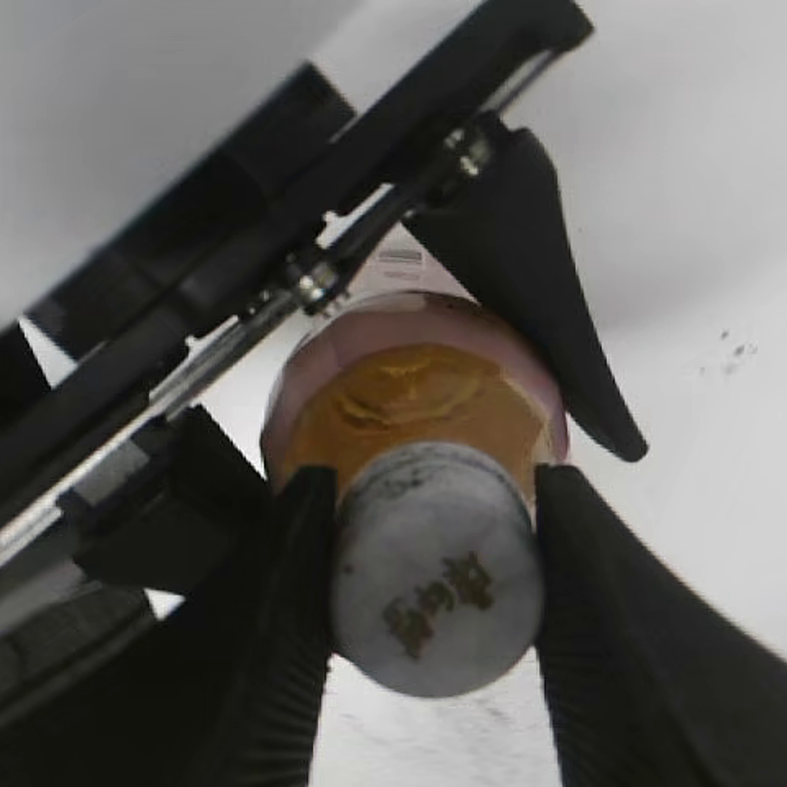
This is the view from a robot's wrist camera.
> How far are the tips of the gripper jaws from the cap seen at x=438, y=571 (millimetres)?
22
